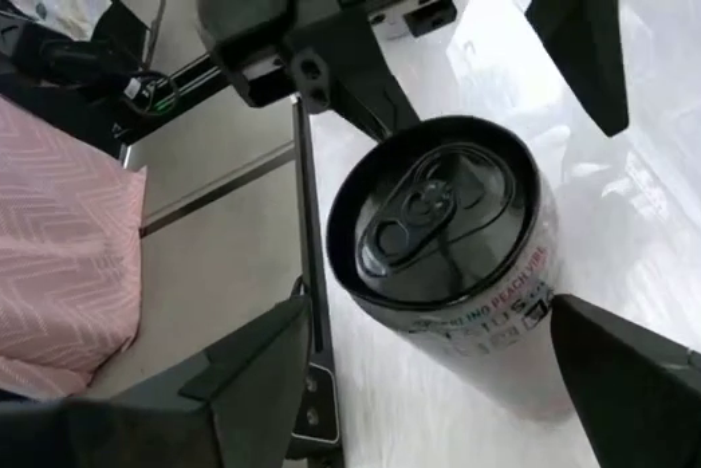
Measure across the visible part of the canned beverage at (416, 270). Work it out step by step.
True size ≈ 5.5 cm
Edge pixels: (337, 275), (557, 262)
Size in the image = √((557 - 337)² + (275 - 262)²) = 220 px
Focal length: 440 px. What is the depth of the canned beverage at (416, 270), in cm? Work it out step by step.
Depth = focal length × true size / size in the image = 440 × 5.5 / 220 = 11.0 cm
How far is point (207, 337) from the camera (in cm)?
157.4
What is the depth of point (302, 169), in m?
0.40
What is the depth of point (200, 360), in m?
0.07
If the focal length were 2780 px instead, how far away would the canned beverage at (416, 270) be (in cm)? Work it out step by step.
Depth = focal length × true size / size in the image = 2780 × 5.5 / 220 = 69.5 cm
